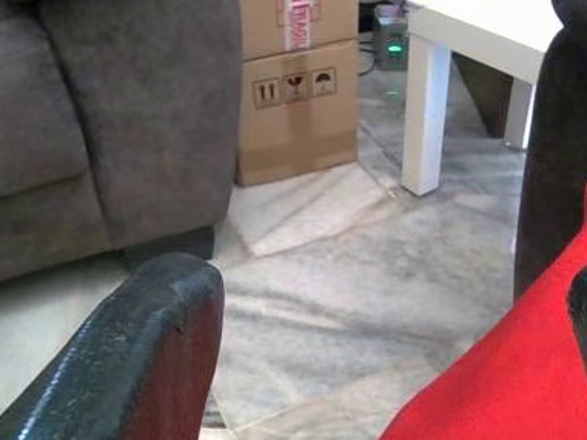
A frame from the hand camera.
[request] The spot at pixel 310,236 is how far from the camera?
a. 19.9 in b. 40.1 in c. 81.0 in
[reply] b
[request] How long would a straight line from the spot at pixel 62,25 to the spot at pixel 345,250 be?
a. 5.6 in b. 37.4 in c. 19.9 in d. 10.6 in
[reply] c
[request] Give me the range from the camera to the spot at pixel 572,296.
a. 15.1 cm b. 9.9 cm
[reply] b
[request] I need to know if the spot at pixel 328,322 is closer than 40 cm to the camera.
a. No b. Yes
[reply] a
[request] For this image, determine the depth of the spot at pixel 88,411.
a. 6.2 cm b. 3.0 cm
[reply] a
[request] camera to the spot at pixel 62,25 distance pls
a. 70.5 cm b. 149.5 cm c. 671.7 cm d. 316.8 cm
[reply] a
